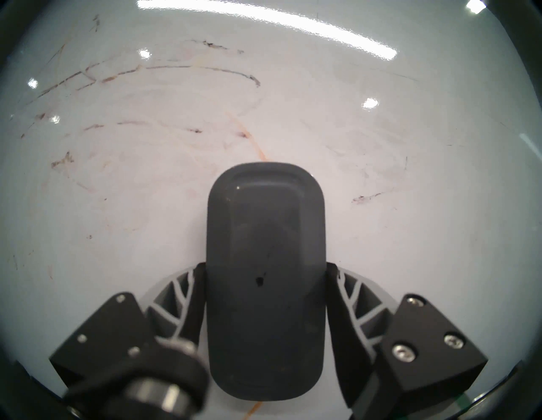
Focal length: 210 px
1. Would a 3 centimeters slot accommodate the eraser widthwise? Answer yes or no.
No
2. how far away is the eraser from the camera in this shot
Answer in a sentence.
The estimated depth of the eraser from the camera is 9 centimeters.
